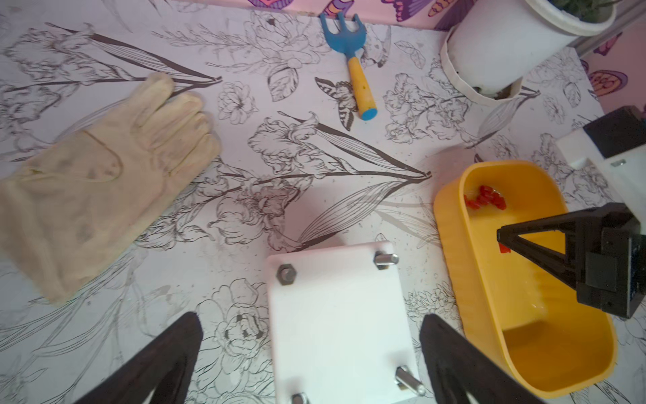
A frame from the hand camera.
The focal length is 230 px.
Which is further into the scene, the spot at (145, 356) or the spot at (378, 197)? spot at (378, 197)
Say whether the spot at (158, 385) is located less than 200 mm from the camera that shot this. yes
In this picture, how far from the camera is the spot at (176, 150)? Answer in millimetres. 276
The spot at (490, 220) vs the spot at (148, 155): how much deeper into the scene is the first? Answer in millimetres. 80
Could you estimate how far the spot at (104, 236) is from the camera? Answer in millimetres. 243
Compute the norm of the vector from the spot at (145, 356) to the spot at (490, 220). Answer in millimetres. 433
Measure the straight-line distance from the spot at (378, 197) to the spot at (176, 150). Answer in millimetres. 270
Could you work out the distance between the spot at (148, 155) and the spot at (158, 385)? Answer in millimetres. 266
